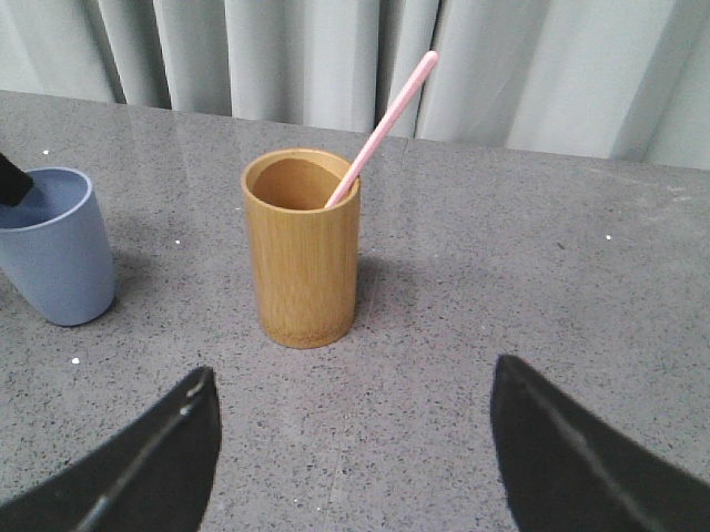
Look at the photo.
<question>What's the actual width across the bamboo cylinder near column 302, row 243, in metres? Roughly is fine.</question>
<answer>0.07 m</answer>
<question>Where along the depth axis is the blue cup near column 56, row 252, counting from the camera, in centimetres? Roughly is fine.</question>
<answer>37 cm</answer>
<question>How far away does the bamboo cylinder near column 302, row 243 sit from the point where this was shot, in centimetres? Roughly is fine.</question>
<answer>34 cm</answer>
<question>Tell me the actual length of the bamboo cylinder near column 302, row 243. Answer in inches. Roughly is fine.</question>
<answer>6 in</answer>
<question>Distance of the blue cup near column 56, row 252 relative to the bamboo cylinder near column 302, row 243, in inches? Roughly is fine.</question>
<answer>7 in</answer>
